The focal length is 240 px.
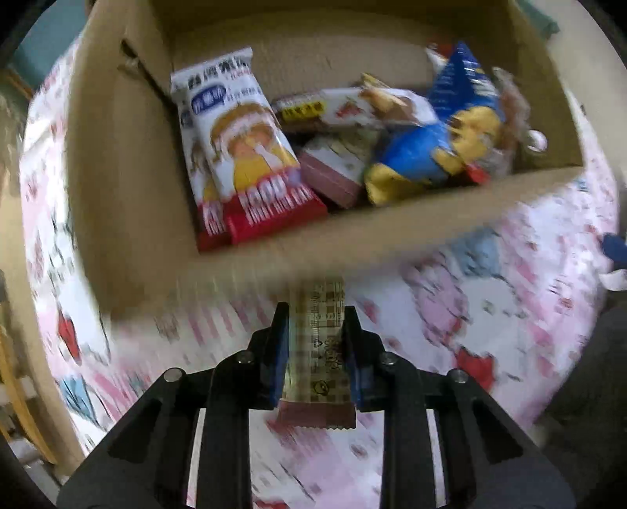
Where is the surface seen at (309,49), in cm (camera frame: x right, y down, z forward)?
(-0.4, -14.8, 13.1)

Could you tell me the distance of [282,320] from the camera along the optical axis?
4.14 inches

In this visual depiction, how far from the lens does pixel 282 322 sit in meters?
0.104

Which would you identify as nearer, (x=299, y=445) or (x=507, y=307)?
(x=299, y=445)

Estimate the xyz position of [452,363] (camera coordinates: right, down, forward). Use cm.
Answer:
(9.8, 8.0, 13.8)

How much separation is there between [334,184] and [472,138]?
0.247ft

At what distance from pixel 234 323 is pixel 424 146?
0.134 m

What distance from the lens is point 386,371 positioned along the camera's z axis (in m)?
0.072

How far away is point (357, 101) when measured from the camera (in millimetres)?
103

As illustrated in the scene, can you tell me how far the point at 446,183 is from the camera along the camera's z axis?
4.18 inches

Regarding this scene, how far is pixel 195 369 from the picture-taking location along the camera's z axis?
0.115 meters

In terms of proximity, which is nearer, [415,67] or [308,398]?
[308,398]

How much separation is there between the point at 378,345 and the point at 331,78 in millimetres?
165

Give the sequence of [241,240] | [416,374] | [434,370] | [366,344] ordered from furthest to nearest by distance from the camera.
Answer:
[434,370] > [241,240] > [366,344] > [416,374]

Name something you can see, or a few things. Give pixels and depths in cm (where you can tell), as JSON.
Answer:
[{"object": "cardboard box", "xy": [352, 234]}, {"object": "pink wafer pack", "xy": [333, 168], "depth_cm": 11.6}, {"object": "checkered tan snack bar", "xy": [319, 352], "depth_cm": 10.7}]

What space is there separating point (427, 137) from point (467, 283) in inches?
4.45

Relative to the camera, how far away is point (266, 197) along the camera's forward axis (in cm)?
11.0

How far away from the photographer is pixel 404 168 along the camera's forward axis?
10.0cm
